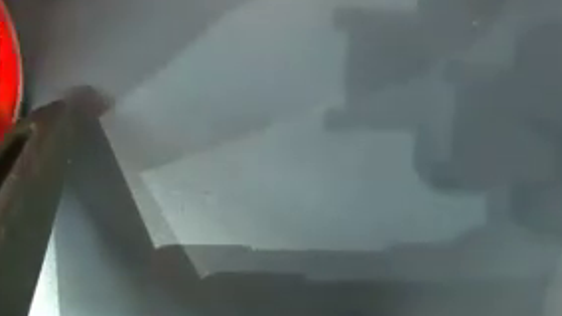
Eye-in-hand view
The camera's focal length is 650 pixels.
<question>the camera and the point at (527,6) less than 5 centimetres apart? True or false?</question>
<answer>False.</answer>
<question>Camera distance of the point at (362,249)?</question>
<answer>12.8 centimetres.</answer>
<question>How far away from the viewer does the point at (205,273) sit?</question>
<answer>12.9 centimetres.</answer>
